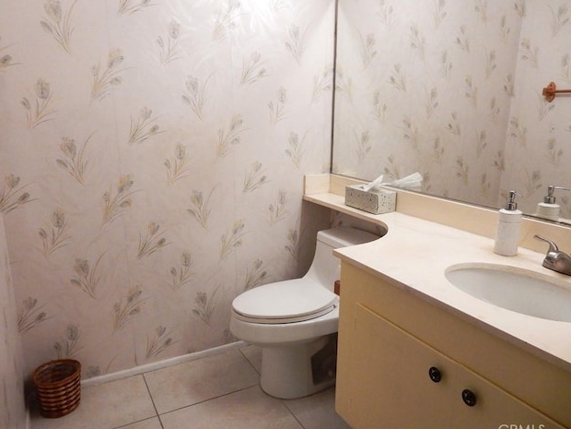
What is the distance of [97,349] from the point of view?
171 centimetres

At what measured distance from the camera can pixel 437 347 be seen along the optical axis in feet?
3.04

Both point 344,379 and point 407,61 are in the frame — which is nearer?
point 344,379

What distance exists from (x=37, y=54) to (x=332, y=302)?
1450 mm

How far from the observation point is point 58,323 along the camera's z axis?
5.30ft

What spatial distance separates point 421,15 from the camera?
1.61 meters

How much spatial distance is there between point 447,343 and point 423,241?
0.46 m

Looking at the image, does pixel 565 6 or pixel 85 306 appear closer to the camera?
pixel 565 6

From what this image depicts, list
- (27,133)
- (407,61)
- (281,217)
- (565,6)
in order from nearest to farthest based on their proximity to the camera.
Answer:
1. (565,6)
2. (27,133)
3. (407,61)
4. (281,217)

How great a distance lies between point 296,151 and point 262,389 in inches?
44.6

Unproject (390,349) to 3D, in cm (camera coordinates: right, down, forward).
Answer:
(29, 37, 106)

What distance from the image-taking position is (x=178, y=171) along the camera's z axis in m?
1.70

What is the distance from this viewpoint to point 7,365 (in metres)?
1.23

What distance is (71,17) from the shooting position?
4.62 ft

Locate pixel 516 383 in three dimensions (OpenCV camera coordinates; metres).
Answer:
(0.46, 0.33, 0.77)

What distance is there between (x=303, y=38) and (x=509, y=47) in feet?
3.01

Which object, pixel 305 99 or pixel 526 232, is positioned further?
pixel 305 99

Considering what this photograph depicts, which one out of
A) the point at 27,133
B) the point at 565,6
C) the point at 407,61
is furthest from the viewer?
the point at 407,61

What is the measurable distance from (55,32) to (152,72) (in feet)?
1.13

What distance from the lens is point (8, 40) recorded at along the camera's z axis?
52.5 inches

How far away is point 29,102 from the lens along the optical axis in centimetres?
140

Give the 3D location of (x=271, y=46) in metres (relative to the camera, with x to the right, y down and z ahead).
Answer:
(-0.07, -0.76, 1.78)

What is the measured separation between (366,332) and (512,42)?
3.42 feet
